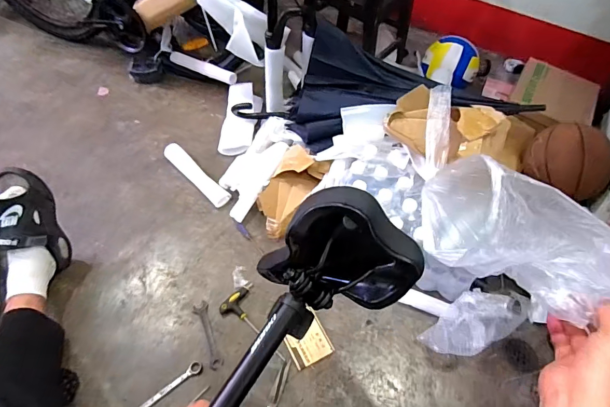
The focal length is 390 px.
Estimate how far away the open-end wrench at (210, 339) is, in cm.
89.8
